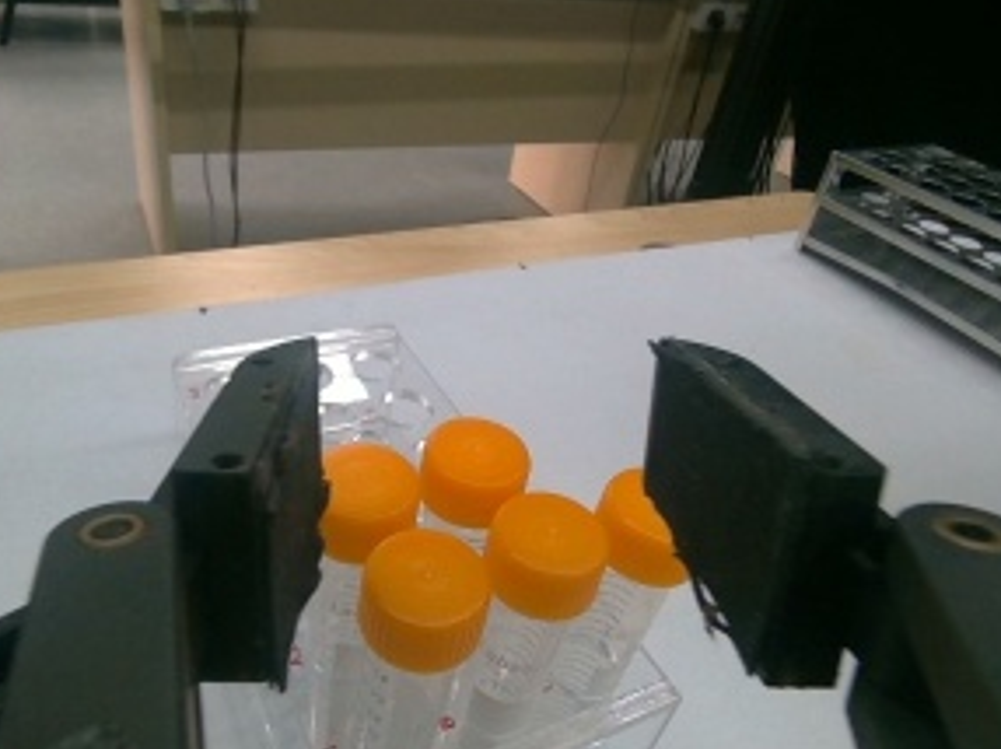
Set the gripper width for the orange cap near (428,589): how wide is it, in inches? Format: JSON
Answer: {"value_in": 0.8}
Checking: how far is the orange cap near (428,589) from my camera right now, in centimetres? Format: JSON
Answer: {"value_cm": 12.0}
